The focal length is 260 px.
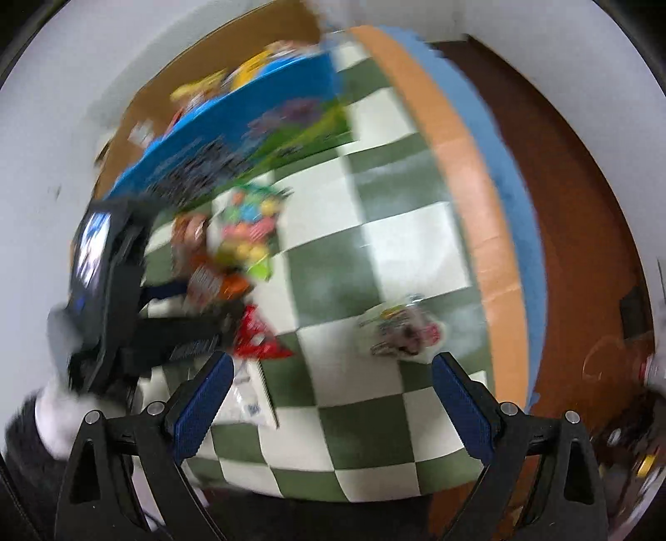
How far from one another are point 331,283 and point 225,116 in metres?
0.172

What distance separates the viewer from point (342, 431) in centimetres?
21.2

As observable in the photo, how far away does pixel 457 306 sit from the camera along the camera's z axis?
0.193 metres

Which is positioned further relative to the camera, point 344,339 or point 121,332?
point 344,339

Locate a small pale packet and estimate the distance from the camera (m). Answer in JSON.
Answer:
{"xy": [400, 329], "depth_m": 0.203}

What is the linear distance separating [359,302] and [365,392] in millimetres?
80

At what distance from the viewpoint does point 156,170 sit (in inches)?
7.94

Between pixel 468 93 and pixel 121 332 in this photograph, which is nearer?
pixel 121 332

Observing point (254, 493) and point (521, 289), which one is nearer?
point (521, 289)

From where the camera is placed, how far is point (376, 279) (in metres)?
0.213

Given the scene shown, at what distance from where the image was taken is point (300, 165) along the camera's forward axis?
0.800ft

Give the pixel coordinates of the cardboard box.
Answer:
(233, 53)

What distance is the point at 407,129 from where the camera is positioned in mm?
212

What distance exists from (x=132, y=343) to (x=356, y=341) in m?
0.174

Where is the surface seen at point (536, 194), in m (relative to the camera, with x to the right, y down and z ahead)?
(0.954, -0.404, 0.849)

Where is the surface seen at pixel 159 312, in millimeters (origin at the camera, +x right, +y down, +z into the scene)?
(-231, 41, 291)

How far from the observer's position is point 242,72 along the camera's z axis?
9.80 inches

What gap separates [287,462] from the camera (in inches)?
8.82

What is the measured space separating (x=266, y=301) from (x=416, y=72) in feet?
1.024
